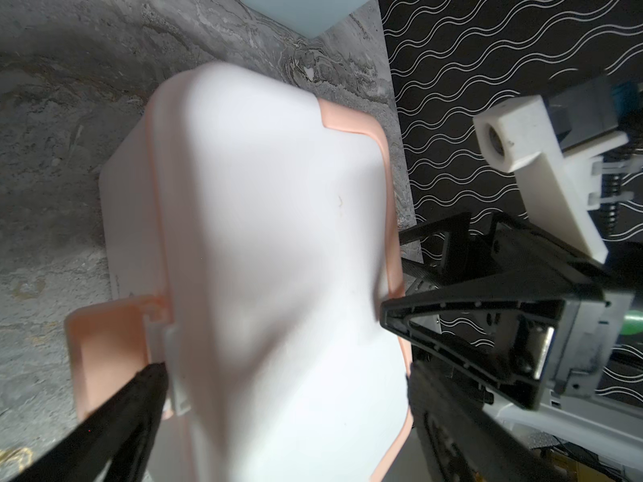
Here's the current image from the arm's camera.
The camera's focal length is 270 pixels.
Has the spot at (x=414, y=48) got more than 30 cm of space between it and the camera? yes
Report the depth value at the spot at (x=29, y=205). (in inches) 5.8 in
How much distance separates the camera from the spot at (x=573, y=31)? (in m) 0.465 m
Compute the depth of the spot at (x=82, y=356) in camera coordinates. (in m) 0.083 m
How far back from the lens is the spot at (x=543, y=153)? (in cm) 15.4 cm
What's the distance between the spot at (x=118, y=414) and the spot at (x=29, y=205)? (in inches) 6.5 in
